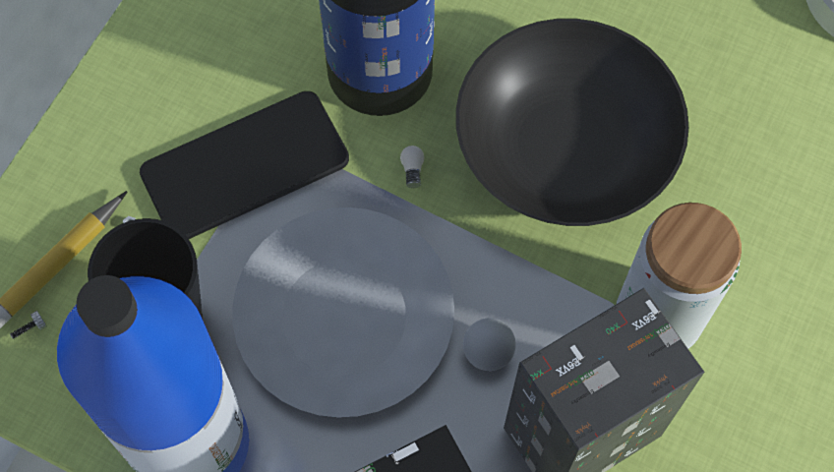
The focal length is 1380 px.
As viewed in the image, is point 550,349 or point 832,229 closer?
point 550,349

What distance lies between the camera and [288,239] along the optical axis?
3.525 ft

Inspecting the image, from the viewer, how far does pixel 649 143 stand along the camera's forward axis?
1108mm

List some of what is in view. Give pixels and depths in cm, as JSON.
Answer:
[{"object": "bowl", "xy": [571, 122], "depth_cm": 112.8}, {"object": "bottle", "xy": [151, 377], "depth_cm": 78.3}]

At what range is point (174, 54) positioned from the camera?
45.50 inches

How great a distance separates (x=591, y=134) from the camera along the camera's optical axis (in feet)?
3.69

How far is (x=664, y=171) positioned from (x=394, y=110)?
0.22 meters

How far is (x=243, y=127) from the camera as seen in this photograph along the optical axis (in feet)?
3.68

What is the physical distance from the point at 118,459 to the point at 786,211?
555mm

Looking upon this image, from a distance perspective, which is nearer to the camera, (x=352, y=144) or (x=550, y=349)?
(x=550, y=349)

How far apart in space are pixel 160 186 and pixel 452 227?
9.26 inches

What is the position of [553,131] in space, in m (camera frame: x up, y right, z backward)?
(0.085, 0.111, -1.125)

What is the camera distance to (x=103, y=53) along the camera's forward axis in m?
1.16

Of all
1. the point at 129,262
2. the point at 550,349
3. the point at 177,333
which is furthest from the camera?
the point at 129,262

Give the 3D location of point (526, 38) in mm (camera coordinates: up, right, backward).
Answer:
(160, 89, -1119)

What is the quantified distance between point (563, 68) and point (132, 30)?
36.3 centimetres

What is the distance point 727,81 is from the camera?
3.765 feet

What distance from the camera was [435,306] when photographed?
1.05 meters
